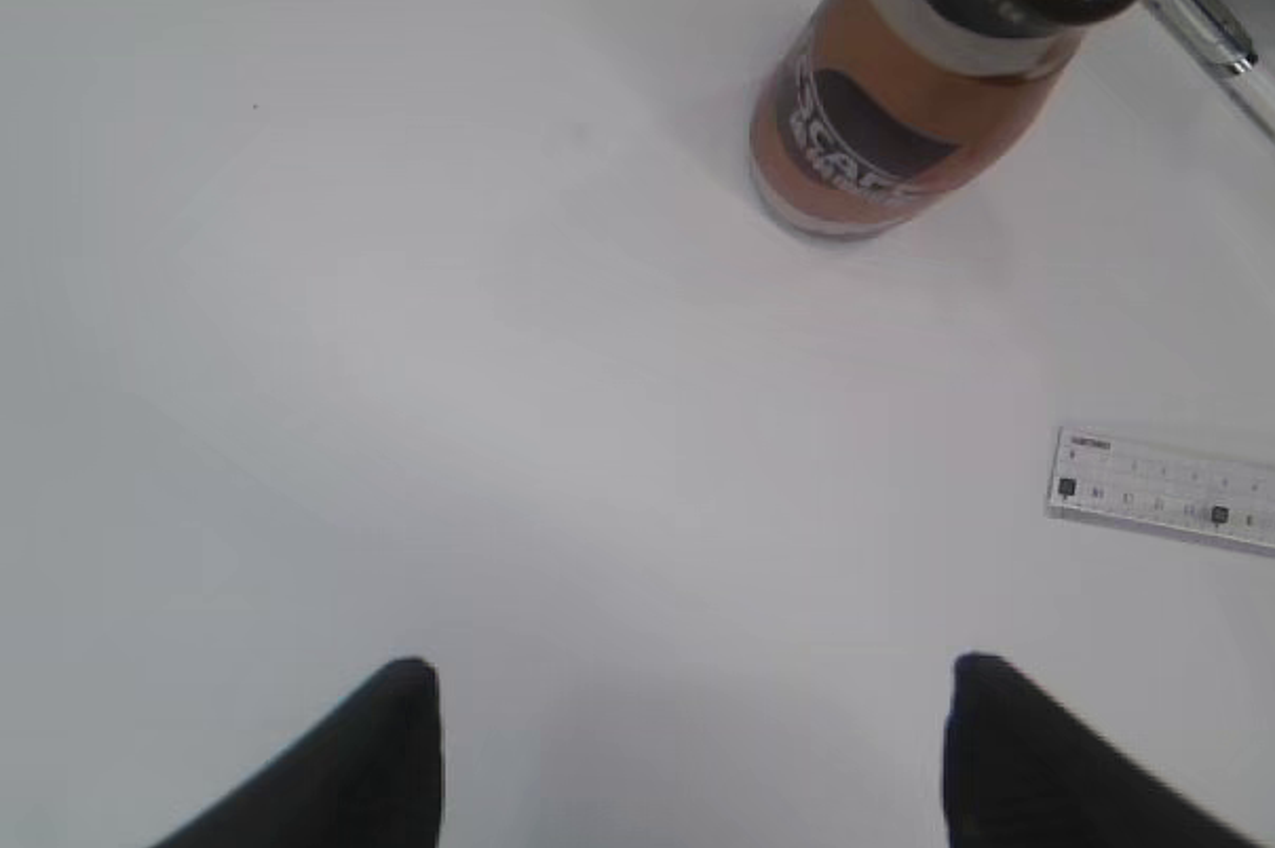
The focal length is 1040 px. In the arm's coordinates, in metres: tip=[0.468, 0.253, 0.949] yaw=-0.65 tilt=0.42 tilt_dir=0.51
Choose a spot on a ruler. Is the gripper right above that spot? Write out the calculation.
Ruler: pixel (1193, 496)
Going straight down, the gripper lands at: (574, 578)
Offset right in the image: about 0.198 m
Offset up in the image: about 0.026 m
Image right, in the arm's axes = (cos(yaw), sin(yaw)) = (cos(-0.65), sin(-0.65)) = (0.796, -0.605)
Image up, in the arm's axes = (-sin(yaw), cos(yaw)) = (0.605, 0.796)
Move = offset right * image right + offset up * image up = 0.198 * (0.796, -0.605) + 0.026 * (0.605, 0.796) = (0.173, -0.099) m
Goal = tip + move = (0.468, 0.253) + (0.173, -0.099) = (0.641, 0.154) m
Length of the move = sqrt(0.173^2 + (-0.099)^2) = 0.199 m
Lined up (within 0.02 m)? 0.199 >= 0.02, so no
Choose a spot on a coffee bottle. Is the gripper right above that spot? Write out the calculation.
Coffee bottle: pixel (896, 98)
Going straight down, the gripper lands at: (574, 578)
Offset right in the image: about 0.060 m
Offset up in the image: about 0.111 m
Image right, in the arm's axes = (cos(yaw), sin(yaw)) = (cos(-0.65), sin(-0.65)) = (0.796, -0.605)
Image up, in the arm's axes = (-sin(yaw), cos(yaw)) = (0.605, 0.796)
Move = offset right * image right + offset up * image up = 0.060 * (0.796, -0.605) + 0.111 * (0.605, 0.796) = (0.115, 0.052) m
Goal = tip + move = (0.468, 0.253) + (0.115, 0.052) = (0.583, 0.305) m
Length of the move = sqrt(0.115^2 + 0.052^2) = 0.126 m
Lined up (within 0.02 m)? 0.126 >= 0.02, so no
